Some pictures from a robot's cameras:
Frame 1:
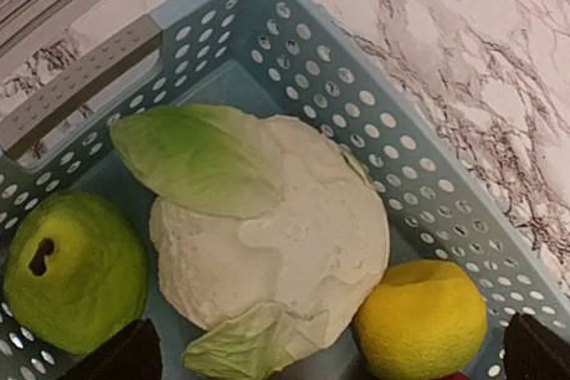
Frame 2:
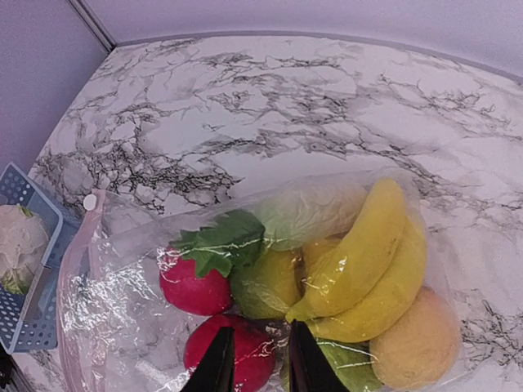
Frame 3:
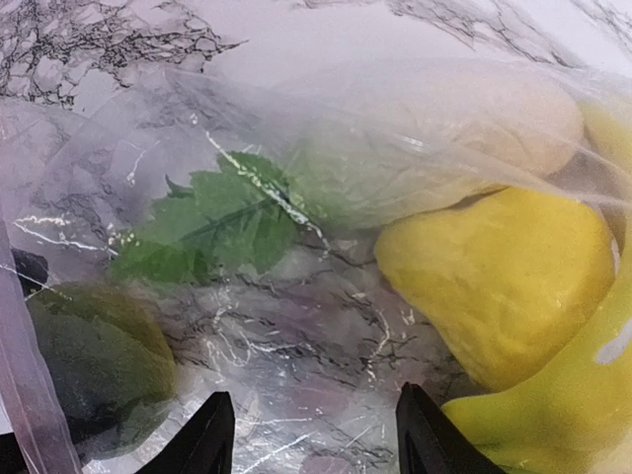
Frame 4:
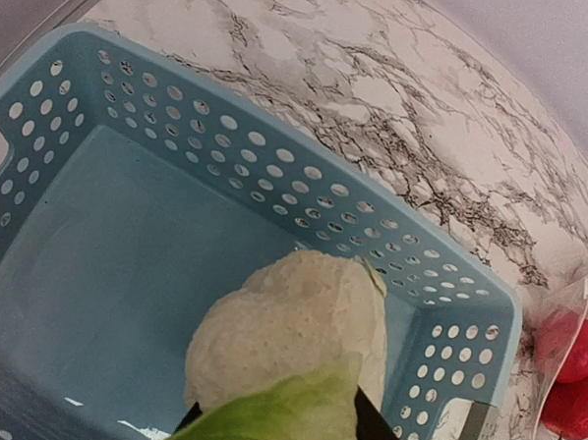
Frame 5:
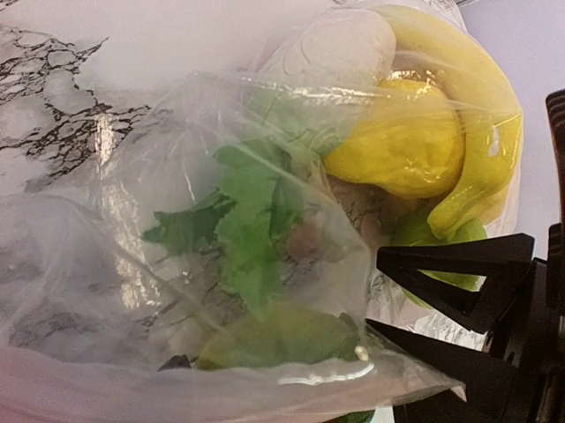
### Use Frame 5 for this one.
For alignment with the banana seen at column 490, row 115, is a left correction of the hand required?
no

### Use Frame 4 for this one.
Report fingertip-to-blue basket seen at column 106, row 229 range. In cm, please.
14.4 centimeters

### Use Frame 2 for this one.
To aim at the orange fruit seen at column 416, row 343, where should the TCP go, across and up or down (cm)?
right by 10.6 centimeters, down by 6.8 centimeters

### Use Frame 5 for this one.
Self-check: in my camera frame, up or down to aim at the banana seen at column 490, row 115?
up

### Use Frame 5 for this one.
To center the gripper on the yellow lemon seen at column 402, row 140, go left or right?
right

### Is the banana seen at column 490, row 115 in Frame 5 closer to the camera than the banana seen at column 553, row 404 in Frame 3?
no

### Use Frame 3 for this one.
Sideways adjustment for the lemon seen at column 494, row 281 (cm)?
right by 5.0 centimeters

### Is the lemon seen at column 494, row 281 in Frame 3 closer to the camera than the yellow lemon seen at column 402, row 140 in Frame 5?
yes

